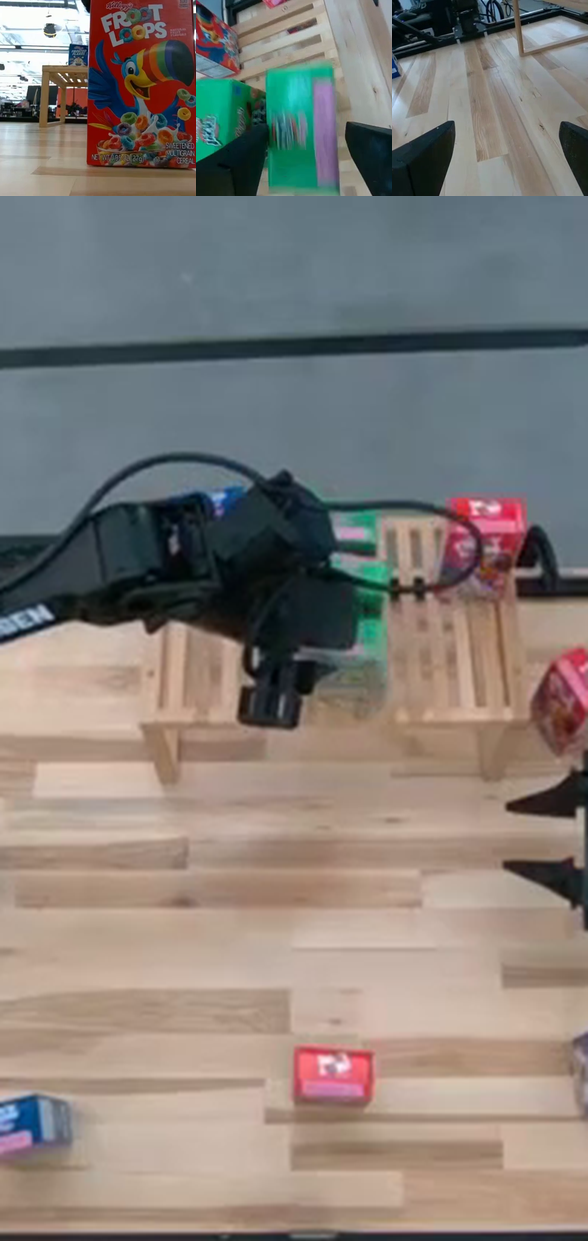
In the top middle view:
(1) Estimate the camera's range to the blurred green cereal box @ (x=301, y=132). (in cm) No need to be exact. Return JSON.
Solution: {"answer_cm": 11}
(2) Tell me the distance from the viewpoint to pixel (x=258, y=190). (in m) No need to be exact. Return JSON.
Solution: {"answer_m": 0.24}
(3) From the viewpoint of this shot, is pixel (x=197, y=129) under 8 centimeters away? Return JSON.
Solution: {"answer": false}
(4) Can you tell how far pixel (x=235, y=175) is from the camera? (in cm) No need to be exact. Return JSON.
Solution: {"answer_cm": 6}
